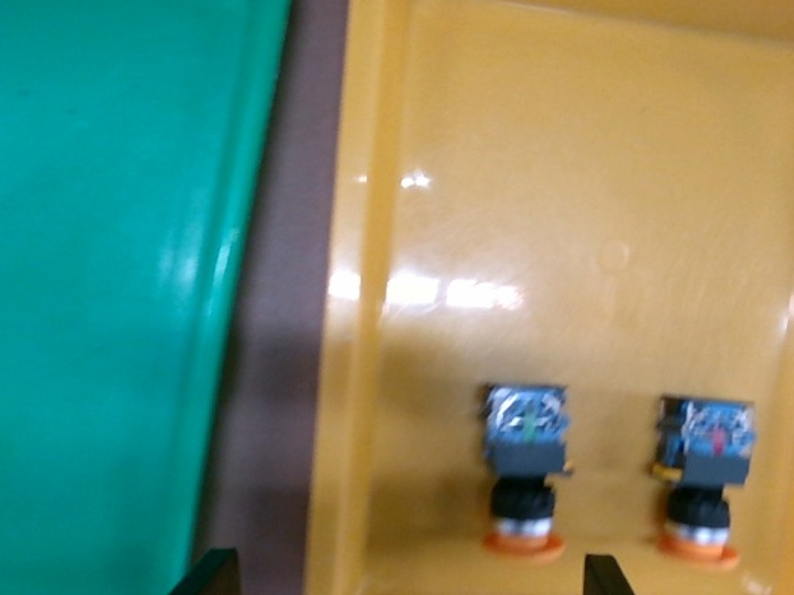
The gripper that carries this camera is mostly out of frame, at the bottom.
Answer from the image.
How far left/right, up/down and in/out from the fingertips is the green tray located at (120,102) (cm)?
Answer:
Left by 13.5 centimeters, up by 15.9 centimeters and forward by 11.1 centimeters
